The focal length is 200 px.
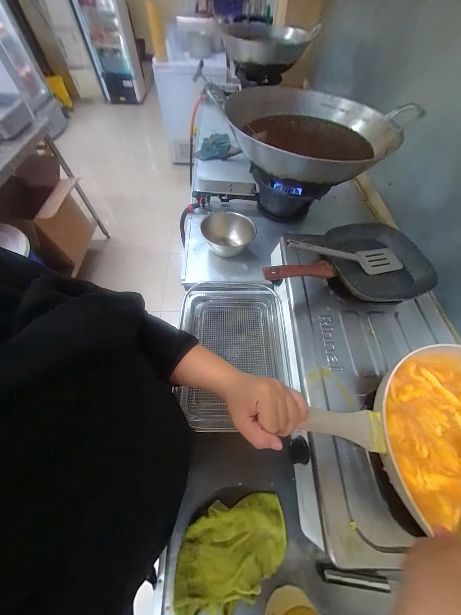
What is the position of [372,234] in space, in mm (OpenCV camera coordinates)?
(393, -202, 558)

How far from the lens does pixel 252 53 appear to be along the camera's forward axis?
1.001 meters

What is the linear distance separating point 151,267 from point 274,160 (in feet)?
5.685

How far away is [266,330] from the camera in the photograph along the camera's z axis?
59.5cm

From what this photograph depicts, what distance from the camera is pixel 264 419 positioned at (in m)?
0.241

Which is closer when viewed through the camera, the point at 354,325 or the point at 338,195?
the point at 354,325

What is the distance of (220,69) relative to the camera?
161.9cm

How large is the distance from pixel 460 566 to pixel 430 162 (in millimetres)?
1185

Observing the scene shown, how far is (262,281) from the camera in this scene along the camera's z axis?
2.147 feet

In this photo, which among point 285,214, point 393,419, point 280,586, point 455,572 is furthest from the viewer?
point 285,214

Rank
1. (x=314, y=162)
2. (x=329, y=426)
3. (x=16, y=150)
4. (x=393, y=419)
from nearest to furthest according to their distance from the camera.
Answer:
(x=329, y=426) → (x=393, y=419) → (x=314, y=162) → (x=16, y=150)

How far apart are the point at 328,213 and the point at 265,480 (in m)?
1.180

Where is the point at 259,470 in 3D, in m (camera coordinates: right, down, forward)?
(0.063, 0.347, 0.430)

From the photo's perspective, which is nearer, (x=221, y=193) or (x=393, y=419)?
(x=393, y=419)

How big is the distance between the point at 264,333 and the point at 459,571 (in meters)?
0.476

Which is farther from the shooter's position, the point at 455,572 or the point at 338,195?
the point at 338,195

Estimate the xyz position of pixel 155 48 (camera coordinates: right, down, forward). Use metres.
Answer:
(-0.541, -1.861, 1.450)

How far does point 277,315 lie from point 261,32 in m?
1.797

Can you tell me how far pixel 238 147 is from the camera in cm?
104.7

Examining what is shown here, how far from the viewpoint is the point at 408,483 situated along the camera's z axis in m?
0.277

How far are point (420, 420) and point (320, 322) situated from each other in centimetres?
23.1

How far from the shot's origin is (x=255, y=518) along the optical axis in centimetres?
37.9

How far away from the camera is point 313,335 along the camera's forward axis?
1.541ft
